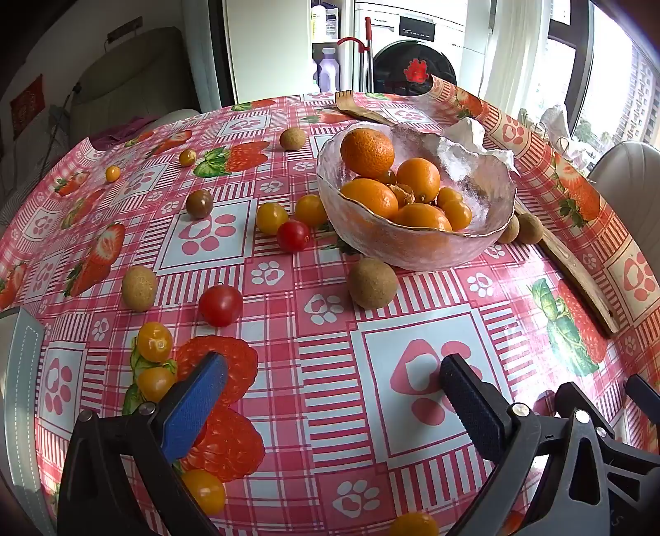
Is the spot at (411, 220) in excess of 300 millimetres from the lens? Reply YES or NO. -> NO
what depth is the spot at (298, 90) at -> 695 millimetres
I need to know: is the spot at (380, 213) over 300 millimetres from the camera? Reply YES or NO. -> NO
